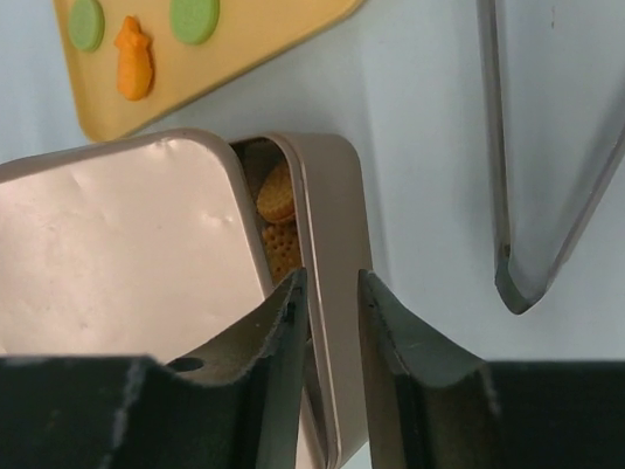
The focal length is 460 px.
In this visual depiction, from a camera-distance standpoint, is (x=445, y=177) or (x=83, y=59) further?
(x=83, y=59)

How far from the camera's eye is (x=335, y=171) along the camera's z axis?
0.236 m

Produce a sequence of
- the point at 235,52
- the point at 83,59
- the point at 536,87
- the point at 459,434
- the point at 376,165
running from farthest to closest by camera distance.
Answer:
the point at 83,59, the point at 235,52, the point at 376,165, the point at 536,87, the point at 459,434

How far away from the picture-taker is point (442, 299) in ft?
0.781

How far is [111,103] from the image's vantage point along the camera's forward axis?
1.272ft

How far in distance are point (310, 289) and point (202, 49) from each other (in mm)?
195

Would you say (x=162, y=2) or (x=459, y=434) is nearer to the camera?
(x=459, y=434)

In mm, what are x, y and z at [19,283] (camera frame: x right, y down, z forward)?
(-123, 21, 197)

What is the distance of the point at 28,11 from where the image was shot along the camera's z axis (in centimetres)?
45.5

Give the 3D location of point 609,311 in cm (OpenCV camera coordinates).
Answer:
(12.9, 3.4, 19.1)

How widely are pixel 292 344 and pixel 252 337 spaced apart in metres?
0.018

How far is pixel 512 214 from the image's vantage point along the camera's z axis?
209 millimetres

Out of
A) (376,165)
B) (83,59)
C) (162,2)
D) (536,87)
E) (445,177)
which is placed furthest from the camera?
(83,59)

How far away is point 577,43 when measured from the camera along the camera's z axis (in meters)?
0.183

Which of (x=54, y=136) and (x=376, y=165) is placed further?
(x=54, y=136)

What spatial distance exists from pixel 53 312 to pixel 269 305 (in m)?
0.133

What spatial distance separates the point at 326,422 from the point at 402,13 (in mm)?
208

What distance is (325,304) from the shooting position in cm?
22.0

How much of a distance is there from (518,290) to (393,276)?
2.63 inches

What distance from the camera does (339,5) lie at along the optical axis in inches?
9.64

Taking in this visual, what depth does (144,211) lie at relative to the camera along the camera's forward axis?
18.0 centimetres

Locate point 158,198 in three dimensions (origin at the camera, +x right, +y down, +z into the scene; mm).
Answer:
(-59, -14, 179)

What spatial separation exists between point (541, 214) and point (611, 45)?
2.93 inches
